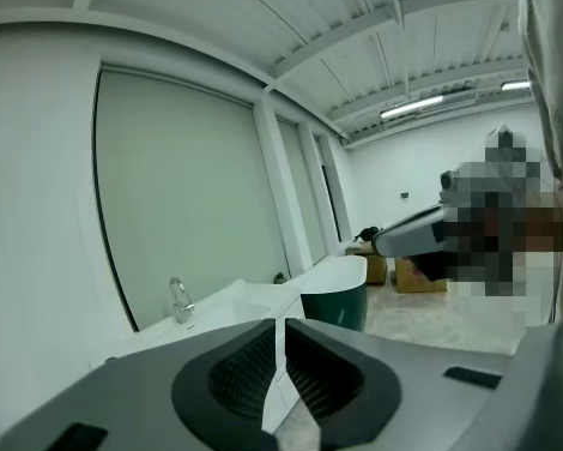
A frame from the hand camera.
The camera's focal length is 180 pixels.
| range to the vanity at (222, 307) (meters) | 0.97 |
| the point at (357, 306) z-depth (meters) | 1.15 |
| camera-nearest of the point at (351, 281) and the point at (409, 268) | point at (351, 281) |
| dist the vanity at (222, 307) to the point at (409, 268) (meters) | 1.96 |
| the point at (309, 200) camera distance (meters) | 2.62 |
